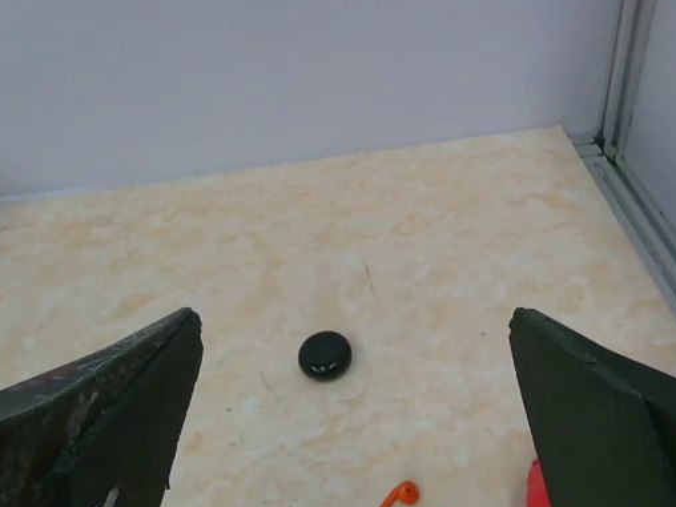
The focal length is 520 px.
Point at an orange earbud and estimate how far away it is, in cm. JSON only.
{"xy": [406, 493], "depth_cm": 37.4}
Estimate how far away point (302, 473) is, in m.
0.40
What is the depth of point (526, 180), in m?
0.64
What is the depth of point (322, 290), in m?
0.55
